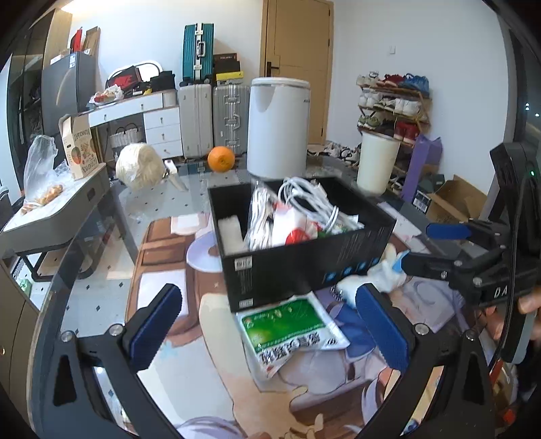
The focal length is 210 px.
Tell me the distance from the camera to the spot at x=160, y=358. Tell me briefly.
Close to 13.1 cm.
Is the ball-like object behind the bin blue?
No, it's orange.
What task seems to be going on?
The gripper seems to be moving small items between the tabletop and an open container.
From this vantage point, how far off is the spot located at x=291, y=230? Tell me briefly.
The camera is 17.9 cm from the spot located at x=291, y=230.
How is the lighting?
Bright indoor lighting.
